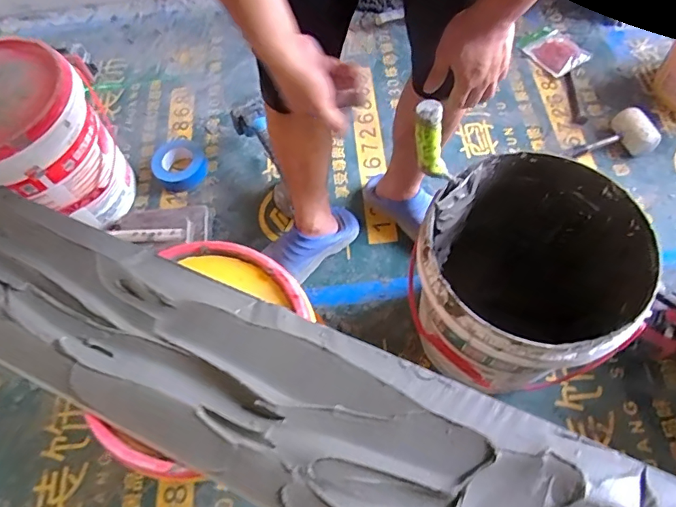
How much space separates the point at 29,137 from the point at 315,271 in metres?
0.59

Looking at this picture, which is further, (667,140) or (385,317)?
(667,140)

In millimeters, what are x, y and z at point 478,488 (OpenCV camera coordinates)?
(151, 253, 514)

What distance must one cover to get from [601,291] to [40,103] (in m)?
1.00

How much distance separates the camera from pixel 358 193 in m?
1.11

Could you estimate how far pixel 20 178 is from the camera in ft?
2.88

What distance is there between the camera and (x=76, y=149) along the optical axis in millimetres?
938

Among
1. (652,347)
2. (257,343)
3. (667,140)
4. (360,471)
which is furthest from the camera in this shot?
(667,140)

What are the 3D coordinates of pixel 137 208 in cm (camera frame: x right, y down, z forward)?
(-48.6, -11.0, 115.4)

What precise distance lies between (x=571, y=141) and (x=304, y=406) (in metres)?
0.95

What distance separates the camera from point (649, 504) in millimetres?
497

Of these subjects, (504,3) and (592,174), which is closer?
(504,3)

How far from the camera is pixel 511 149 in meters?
1.16

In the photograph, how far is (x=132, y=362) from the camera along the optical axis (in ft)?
2.00

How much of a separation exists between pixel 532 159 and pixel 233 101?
85.4 centimetres

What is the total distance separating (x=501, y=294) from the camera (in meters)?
0.81

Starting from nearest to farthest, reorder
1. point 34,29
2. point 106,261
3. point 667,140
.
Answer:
point 106,261 → point 667,140 → point 34,29

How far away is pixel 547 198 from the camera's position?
2.536 ft

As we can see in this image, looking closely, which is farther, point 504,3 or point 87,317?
point 87,317

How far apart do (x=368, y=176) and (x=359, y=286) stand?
0.29m

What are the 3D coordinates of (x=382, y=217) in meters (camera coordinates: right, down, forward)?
(0.104, -0.085, 1.112)

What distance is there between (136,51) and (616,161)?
1357 millimetres

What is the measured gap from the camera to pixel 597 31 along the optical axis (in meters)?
1.29
